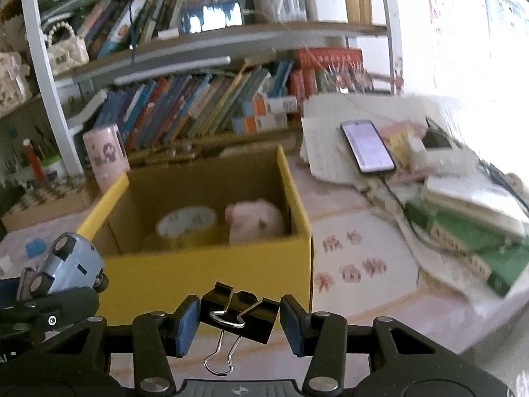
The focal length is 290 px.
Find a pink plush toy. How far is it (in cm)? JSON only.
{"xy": [257, 219], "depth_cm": 32.1}
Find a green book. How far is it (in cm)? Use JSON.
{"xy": [475, 242], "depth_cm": 28.1}
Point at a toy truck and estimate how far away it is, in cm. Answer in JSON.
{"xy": [70, 264], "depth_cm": 14.2}
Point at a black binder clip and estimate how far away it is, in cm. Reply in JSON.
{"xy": [239, 316], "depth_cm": 13.0}
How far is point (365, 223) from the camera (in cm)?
40.0
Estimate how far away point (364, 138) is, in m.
0.514
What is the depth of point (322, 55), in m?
0.687
